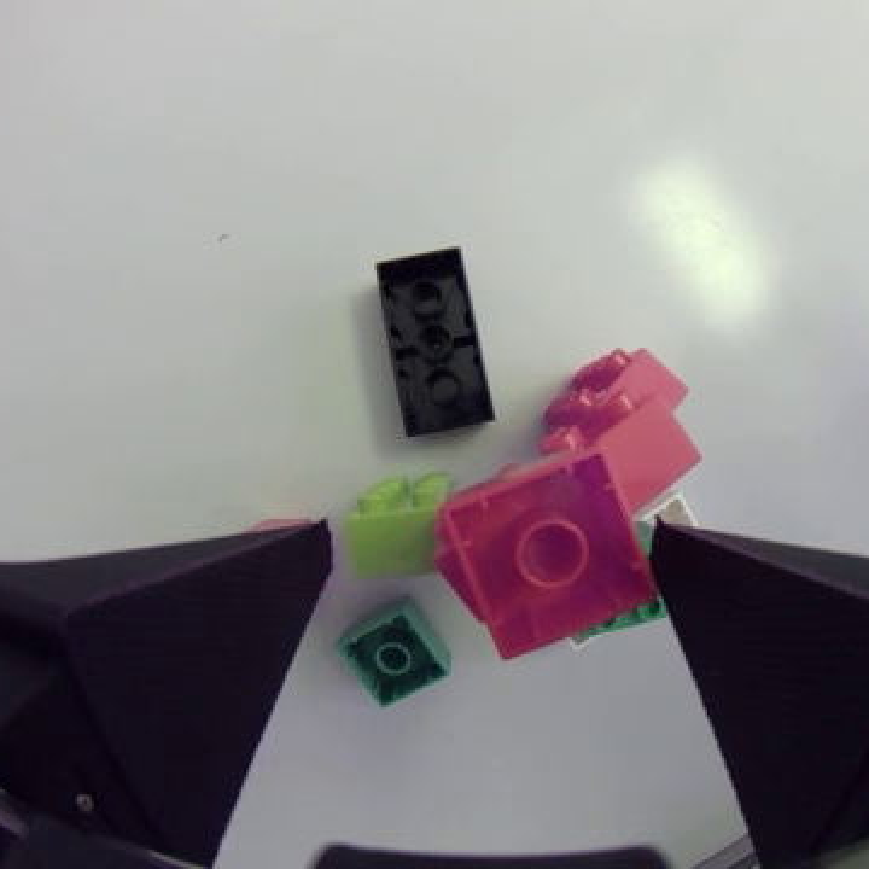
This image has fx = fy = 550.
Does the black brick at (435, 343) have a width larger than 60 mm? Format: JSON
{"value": false}
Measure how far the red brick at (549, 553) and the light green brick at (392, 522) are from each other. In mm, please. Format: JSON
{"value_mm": 63}
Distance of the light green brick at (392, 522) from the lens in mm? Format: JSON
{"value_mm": 147}
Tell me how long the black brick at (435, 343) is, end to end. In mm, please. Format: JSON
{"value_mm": 63}
